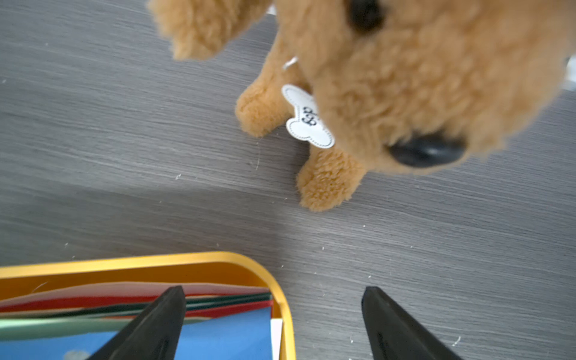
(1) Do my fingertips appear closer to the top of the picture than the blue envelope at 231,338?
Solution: Yes.
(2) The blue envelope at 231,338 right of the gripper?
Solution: No.
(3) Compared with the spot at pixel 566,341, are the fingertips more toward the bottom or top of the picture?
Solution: Top.
